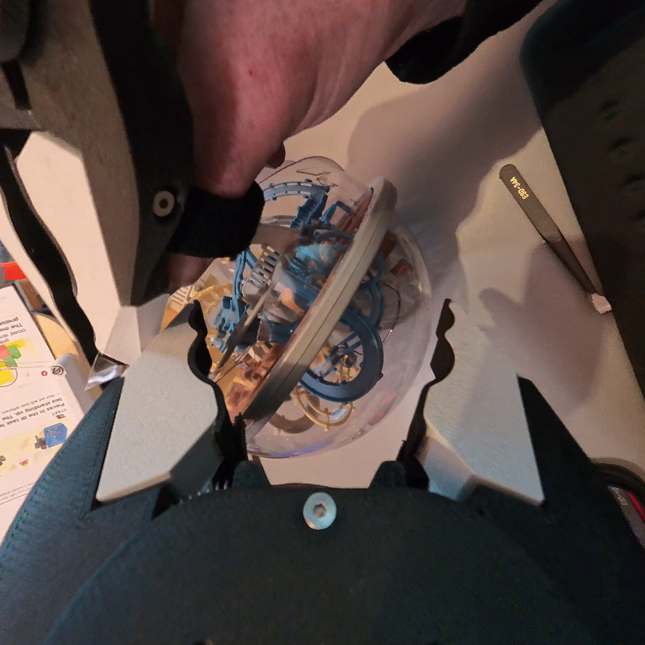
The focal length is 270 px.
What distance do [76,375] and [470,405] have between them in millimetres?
411

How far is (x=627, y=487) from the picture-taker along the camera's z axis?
0.207 m

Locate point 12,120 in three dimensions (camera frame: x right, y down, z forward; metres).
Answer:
(-0.073, -0.048, 0.064)

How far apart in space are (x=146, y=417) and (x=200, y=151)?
0.071 metres

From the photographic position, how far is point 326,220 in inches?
5.28

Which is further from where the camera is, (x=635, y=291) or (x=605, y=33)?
(x=635, y=291)

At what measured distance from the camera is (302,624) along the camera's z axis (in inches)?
1.48

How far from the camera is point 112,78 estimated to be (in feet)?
0.137

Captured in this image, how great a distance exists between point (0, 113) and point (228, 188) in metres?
0.052

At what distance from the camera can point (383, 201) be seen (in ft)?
0.362

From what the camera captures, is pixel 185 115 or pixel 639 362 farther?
pixel 639 362

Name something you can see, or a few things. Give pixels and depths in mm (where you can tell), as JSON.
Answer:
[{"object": "clear plastic maze ball", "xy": [401, 279]}, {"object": "white table", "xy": [471, 195], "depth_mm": 209}]

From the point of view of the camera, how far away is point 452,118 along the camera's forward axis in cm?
20.1

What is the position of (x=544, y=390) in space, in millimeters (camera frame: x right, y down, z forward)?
(184, 56, 224)

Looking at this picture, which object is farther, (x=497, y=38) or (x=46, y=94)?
(x=497, y=38)

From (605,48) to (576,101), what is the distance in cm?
2.3

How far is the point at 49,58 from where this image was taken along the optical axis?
43 mm

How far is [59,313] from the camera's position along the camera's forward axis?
9.8 centimetres
